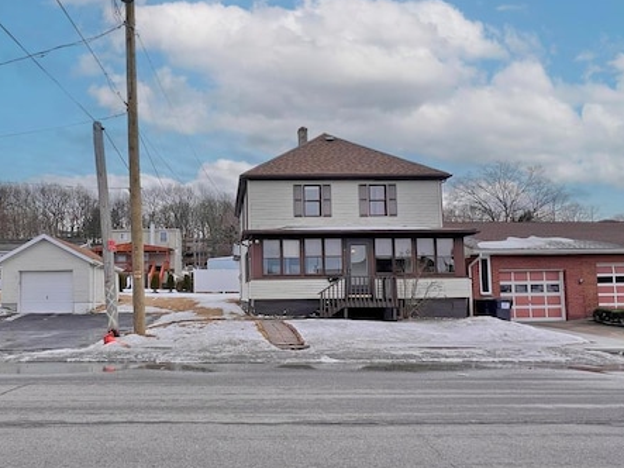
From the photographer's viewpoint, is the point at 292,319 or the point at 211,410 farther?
the point at 292,319

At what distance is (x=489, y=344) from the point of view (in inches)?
713

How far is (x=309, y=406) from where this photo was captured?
8280 millimetres

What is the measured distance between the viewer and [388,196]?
27.9 metres

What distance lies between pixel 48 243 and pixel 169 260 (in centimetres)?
4324

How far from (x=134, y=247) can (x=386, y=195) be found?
546 inches

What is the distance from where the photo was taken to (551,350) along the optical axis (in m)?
17.1

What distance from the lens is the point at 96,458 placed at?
18.3 ft

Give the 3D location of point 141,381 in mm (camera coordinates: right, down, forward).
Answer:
(-3022, 2610, 10702)

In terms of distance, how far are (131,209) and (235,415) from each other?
11.2m

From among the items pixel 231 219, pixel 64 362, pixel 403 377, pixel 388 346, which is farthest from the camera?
pixel 231 219

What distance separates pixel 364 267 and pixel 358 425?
19.8 metres

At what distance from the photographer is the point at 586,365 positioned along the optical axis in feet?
48.5

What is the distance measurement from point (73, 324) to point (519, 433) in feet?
63.8

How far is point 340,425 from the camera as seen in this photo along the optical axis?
7.13 meters

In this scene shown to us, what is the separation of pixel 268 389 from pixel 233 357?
17.2 ft

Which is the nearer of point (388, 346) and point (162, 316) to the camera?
point (388, 346)

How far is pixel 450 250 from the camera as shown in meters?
27.3

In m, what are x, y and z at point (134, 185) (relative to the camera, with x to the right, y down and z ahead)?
(-5.06, -1.38, 17.21)

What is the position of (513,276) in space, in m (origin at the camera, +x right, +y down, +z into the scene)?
(9.05, 1.94, 27.95)

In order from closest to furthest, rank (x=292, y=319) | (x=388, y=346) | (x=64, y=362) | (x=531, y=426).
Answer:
(x=531, y=426) → (x=64, y=362) → (x=388, y=346) → (x=292, y=319)

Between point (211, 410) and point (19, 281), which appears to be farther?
point (19, 281)

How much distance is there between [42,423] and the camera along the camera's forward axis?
7.00 m
